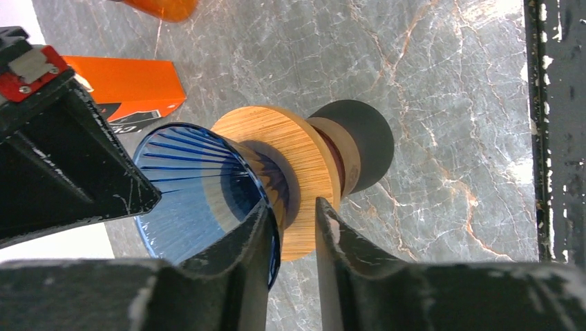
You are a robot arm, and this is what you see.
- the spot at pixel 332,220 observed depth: 0.109 m
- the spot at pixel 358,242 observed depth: 0.088 m
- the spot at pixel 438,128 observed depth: 0.258 m
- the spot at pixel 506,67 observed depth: 0.224 m
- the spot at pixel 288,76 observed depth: 0.317 m
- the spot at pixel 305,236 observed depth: 0.174 m
